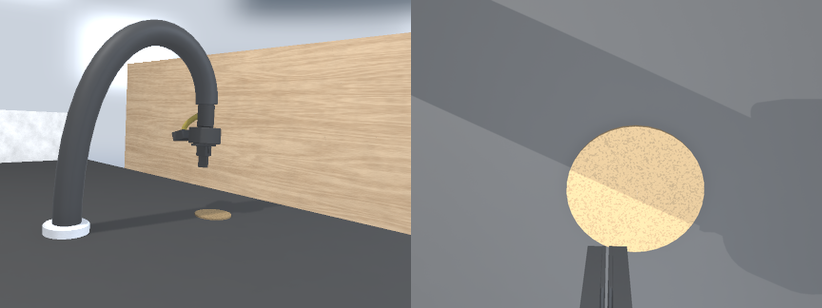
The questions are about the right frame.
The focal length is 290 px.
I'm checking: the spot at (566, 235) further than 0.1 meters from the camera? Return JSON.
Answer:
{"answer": true}
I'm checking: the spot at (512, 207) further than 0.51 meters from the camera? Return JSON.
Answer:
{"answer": false}
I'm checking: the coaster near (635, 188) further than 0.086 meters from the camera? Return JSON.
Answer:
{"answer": true}
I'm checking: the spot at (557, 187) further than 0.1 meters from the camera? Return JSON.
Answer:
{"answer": true}
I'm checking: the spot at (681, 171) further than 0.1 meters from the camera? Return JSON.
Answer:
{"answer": true}
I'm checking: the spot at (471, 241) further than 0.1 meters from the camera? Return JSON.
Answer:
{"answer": true}
